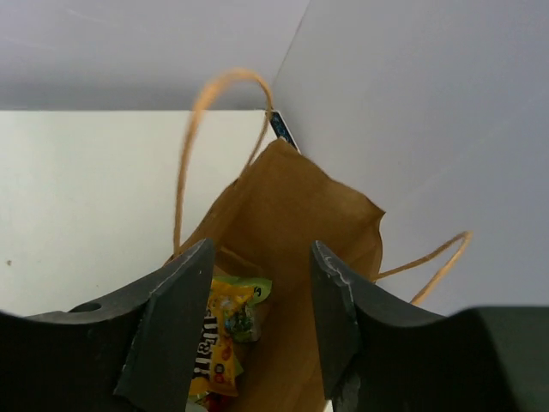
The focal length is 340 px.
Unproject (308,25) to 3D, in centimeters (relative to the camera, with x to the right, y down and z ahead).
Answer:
(6.1, -34.1, 61.3)

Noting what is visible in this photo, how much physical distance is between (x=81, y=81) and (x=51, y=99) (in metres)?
0.06

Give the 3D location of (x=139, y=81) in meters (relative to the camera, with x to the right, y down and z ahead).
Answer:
(-0.243, -0.232, 0.599)

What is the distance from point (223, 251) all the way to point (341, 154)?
0.966 ft

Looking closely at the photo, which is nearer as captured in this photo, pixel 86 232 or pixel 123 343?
pixel 123 343

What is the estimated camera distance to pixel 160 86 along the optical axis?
62.5 cm

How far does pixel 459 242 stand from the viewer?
1.471ft

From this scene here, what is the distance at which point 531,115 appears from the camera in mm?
357

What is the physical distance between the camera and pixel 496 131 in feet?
1.27

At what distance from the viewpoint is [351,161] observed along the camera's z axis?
1.952 feet

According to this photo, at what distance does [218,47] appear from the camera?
23.70 inches

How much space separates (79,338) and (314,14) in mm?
666

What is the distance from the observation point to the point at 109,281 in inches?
16.90

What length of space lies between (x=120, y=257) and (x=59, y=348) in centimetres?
44.2

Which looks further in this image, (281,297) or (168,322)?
(281,297)

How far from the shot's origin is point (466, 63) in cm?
40.2

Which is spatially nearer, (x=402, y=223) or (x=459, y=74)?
(x=459, y=74)

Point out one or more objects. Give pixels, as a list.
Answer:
- yellow packet (219,339)
